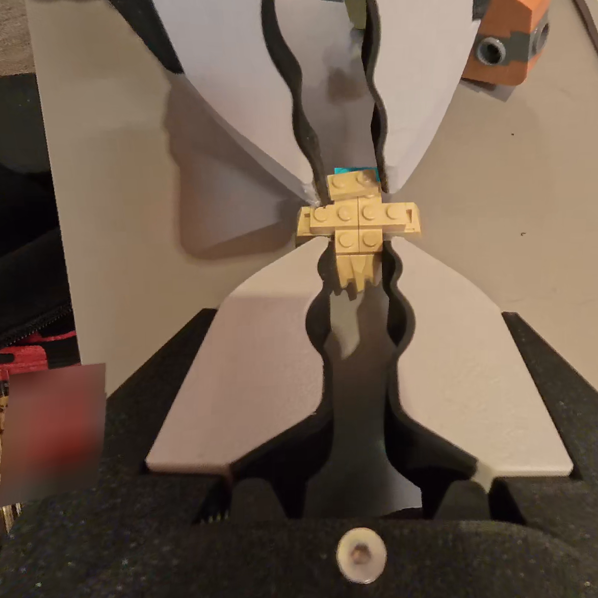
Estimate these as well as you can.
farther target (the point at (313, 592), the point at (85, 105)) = The point at (85, 105)
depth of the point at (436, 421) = 6.9 cm
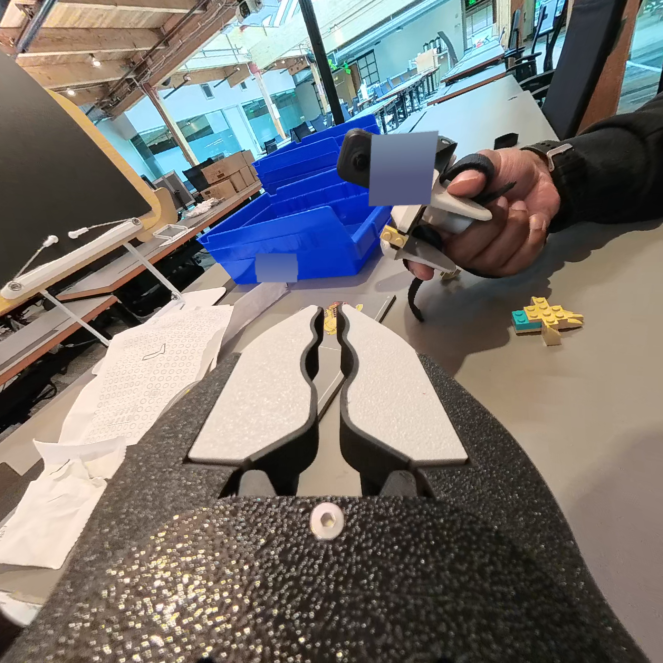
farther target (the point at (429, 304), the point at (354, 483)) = The point at (429, 304)
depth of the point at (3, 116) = 39.7 cm
